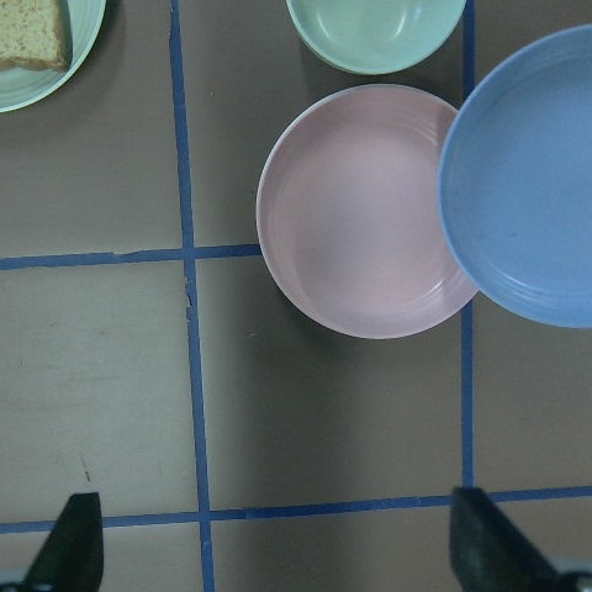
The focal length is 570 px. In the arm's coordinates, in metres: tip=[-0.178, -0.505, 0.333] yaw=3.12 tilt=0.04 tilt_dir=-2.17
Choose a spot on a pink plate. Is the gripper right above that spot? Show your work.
Pink plate: at (349, 228)
Spot straight below the gripper: (236, 332)
Error right in the image ~ 0.097 m
Error up in the image ~ 0.088 m
Image right, in the arm's axes = (cos(yaw), sin(yaw)) = (cos(3.12), sin(3.12)) = (-1.000, 0.022)
Image up, in the arm's axes = (-sin(yaw), cos(yaw)) = (-0.022, -1.000)
Move = error right * image right + error up * image up = 0.097 * (-1.000, 0.022) + 0.088 * (-0.022, -1.000) = (-0.099, -0.086) m
Goal = tip + move = (-0.178, -0.505) + (-0.099, -0.086) = (-0.277, -0.591) m
Length of the move = sqrt((-0.099)**2 + (-0.086)**2) = 0.131 m
Lined up (within 0.02 m)? 0.131 >= 0.02, so no
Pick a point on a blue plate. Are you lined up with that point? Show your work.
Blue plate: at (529, 159)
Spot straight below the gripper: (236, 332)
Error right in the image ~ 0.191 m
Error up in the image ~ 0.127 m
Image right, in the arm's axes = (cos(yaw), sin(yaw)) = (cos(3.12), sin(3.12)) = (-1.000, 0.022)
Image up, in the arm's axes = (-sin(yaw), cos(yaw)) = (-0.022, -1.000)
Move = error right * image right + error up * image up = 0.191 * (-1.000, 0.022) + 0.127 * (-0.022, -1.000) = (-0.194, -0.123) m
Goal = tip + move = (-0.178, -0.505) + (-0.194, -0.123) = (-0.372, -0.628) m
Length of the move = sqrt((-0.194)**2 + (-0.123)**2) = 0.230 m
Lined up (within 0.02 m)? 0.230 >= 0.02, so no
